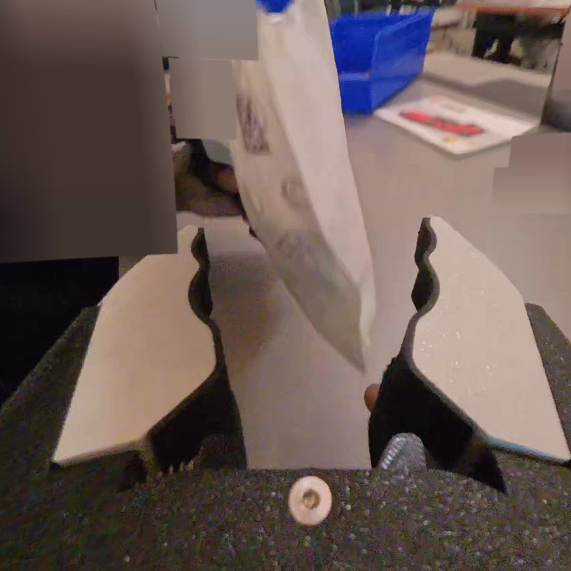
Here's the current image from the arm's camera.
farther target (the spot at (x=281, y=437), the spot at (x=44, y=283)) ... The spot at (x=44, y=283).
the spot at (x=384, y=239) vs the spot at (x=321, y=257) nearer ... The spot at (x=321, y=257).
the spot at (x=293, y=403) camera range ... 21.3 cm.
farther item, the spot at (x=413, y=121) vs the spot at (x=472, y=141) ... The spot at (x=413, y=121).
